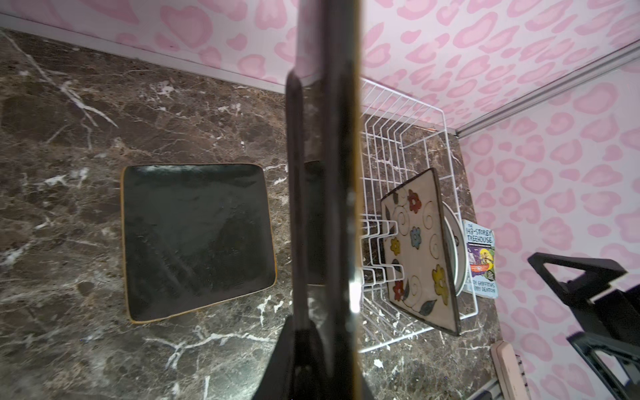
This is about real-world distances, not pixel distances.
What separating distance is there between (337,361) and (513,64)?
0.78m

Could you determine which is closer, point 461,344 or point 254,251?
point 254,251

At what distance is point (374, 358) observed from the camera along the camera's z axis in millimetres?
464

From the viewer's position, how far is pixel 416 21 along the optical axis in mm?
409

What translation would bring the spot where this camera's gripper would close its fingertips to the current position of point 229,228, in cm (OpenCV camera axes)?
(-13.2, -0.7, 26.9)

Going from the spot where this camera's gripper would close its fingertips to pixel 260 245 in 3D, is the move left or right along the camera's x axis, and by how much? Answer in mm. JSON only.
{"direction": "left", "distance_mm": 86}

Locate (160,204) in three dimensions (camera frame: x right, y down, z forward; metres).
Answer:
(-0.219, 0.007, 0.324)

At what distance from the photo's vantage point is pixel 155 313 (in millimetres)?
298

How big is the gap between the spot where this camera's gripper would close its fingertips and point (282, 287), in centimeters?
32.5

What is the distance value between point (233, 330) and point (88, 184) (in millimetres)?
282

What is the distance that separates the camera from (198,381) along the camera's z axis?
0.32 meters

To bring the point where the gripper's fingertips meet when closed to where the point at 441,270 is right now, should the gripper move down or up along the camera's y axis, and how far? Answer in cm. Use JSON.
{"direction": "down", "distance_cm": 4.2}

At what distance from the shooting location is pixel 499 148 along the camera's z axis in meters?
0.77

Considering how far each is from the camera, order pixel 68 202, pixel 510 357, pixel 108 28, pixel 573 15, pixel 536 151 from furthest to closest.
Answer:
pixel 536 151, pixel 510 357, pixel 573 15, pixel 108 28, pixel 68 202

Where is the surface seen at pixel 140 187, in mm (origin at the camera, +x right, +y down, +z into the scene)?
(-241, -15, 317)

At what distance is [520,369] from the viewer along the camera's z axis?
2.319 ft

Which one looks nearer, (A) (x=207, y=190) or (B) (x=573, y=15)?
(A) (x=207, y=190)

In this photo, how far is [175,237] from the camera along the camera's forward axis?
1.073 feet

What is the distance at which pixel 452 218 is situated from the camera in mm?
396

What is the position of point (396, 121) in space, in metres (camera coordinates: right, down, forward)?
(0.250, -0.217, 0.663)

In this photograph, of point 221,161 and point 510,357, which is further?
point 510,357

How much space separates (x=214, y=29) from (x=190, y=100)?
0.377 ft

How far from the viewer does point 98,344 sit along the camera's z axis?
279 mm

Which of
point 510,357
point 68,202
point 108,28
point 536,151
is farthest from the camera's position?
point 536,151

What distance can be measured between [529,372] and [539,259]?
752 millimetres

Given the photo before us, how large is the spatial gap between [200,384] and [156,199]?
0.26 m

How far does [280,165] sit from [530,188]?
790 millimetres
